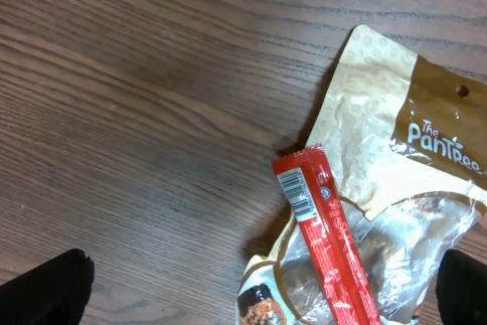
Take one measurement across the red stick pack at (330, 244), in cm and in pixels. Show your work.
True span: about 2.7 cm
Edge pixels: (310, 253), (351, 237)
Span in pixels = sqrt((351 - 310)^2 + (253 - 237)^2) = 44 px
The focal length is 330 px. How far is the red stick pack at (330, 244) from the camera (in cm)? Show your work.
Distance = focal length * true span / span in pixels = 330 * 2.7 / 44 = 20.3 cm
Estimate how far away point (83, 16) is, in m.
0.193
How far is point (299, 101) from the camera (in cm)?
20.8
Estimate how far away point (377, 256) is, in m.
0.208
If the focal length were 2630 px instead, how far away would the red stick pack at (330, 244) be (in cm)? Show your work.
Distance = focal length * true span / span in pixels = 2630 * 2.7 / 44 = 161.4 cm
